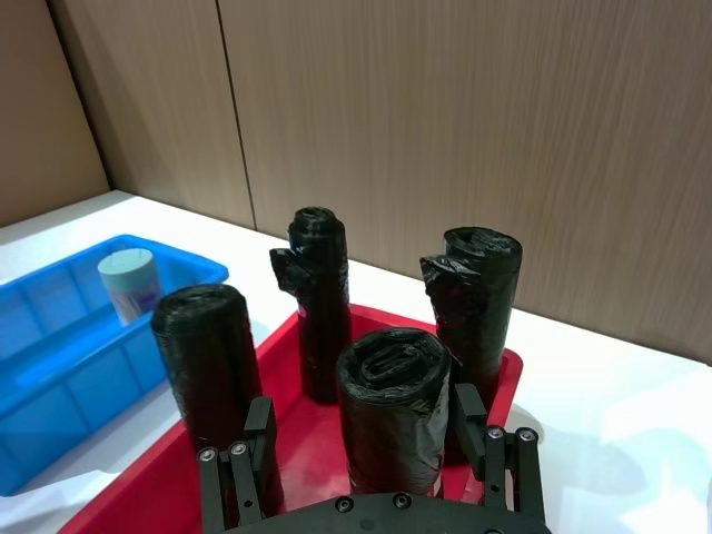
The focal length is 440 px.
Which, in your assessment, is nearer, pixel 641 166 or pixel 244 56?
pixel 641 166

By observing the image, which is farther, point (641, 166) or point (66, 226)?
point (66, 226)

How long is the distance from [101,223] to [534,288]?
2.187ft

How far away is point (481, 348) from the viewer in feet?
0.87

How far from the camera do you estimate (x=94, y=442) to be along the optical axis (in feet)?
1.12

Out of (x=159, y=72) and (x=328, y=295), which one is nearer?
(x=328, y=295)

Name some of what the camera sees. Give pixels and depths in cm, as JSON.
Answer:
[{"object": "black roll", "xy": [392, 378], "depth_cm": 16.9}]

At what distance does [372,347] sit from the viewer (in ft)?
0.60

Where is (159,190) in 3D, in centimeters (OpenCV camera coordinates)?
(-34.5, -13.6, 77.4)

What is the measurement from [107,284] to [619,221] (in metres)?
0.47

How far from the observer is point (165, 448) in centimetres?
25.0

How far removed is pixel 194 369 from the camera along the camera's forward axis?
8.25 inches

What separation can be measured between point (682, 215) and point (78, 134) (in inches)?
35.14

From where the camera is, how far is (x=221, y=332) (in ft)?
0.68

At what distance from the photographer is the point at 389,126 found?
0.46 metres

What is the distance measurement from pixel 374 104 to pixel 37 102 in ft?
1.99

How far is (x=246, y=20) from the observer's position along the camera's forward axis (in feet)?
1.67

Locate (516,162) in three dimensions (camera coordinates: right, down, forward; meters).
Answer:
(0.151, -0.097, 0.406)
